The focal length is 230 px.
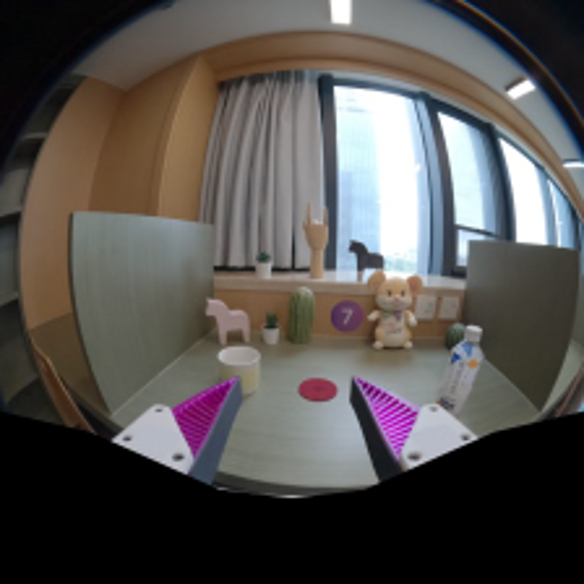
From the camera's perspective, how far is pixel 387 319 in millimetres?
698

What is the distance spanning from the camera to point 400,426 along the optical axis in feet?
0.275

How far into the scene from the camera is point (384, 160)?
3.972 feet

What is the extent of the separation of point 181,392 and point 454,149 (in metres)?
2.028

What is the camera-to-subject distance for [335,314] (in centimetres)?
80.3

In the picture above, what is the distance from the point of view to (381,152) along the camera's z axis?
119.9 centimetres

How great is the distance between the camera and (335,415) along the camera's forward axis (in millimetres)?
402

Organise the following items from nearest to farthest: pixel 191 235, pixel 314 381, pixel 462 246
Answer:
pixel 314 381 < pixel 191 235 < pixel 462 246

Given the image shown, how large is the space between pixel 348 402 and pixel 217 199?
3.352ft

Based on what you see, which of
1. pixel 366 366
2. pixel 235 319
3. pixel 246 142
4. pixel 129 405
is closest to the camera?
pixel 129 405

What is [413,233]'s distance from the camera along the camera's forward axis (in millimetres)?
1307

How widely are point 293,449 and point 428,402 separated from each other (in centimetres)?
31.9

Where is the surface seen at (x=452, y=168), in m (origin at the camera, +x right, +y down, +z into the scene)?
(1.123, -0.865, 1.112)

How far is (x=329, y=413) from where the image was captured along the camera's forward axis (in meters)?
0.410

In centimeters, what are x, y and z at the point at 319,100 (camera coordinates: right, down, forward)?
(17.0, -121.9, 105.5)

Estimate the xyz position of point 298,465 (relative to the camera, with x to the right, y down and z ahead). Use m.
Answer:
(0.009, 0.273, 0.279)

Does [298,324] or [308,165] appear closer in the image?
[298,324]

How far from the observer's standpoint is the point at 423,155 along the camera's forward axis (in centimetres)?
118.0

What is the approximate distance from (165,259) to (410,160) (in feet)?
5.057

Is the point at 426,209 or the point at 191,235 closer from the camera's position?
the point at 191,235

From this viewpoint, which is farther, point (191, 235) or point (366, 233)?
point (366, 233)

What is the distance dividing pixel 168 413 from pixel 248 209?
1069 mm

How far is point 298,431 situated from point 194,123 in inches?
54.11
